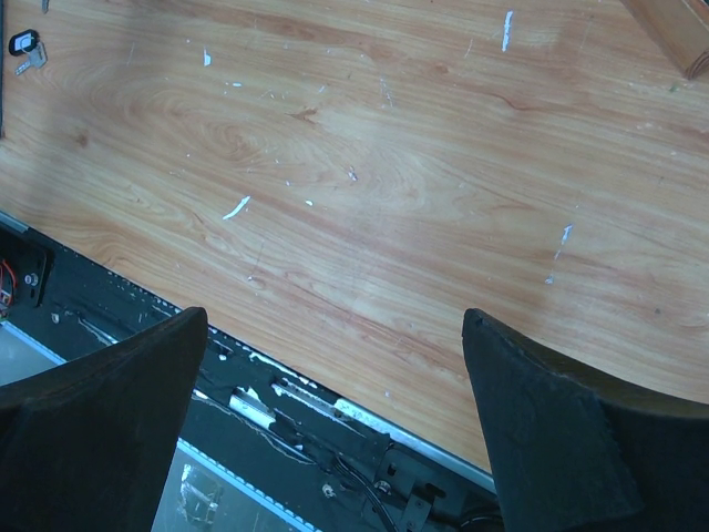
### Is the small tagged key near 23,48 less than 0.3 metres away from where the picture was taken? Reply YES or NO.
NO

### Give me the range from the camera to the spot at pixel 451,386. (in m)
0.318

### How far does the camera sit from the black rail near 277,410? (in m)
0.377

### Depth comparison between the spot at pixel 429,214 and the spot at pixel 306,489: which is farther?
spot at pixel 306,489

